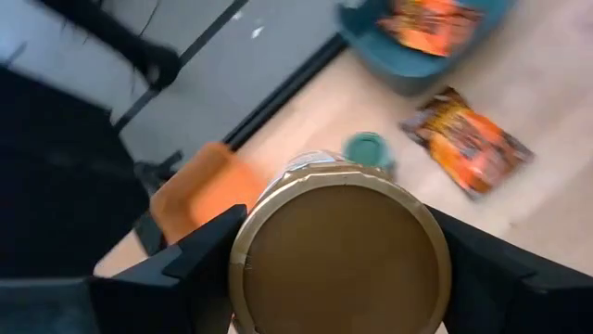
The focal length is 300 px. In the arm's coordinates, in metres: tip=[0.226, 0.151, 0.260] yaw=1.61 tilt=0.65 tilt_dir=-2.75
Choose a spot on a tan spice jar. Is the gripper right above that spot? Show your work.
Tan spice jar: at (340, 246)
Where the gripper would land: (326, 222)
Error right in the image ≈ 0.009 m
Error up in the image ≈ -0.009 m
Image right, in the arm's axes = (cos(yaw), sin(yaw)) = (cos(1.61), sin(1.61)) = (-0.039, 0.999)
Image up, in the arm's axes = (-sin(yaw), cos(yaw)) = (-0.999, -0.039)
Move = error right · image right + error up · image up = 0.009 · (-0.039, 0.999) + (-0.009) · (-0.999, -0.039) = (0.009, 0.009) m
Goal = tip + move = (0.226, 0.151) + (0.009, 0.009) = (0.235, 0.160) m
Length of the move = √(0.009² + 0.009²) = 0.013 m
Lined up (within 0.02 m)? 0.013 < 0.02, so yes
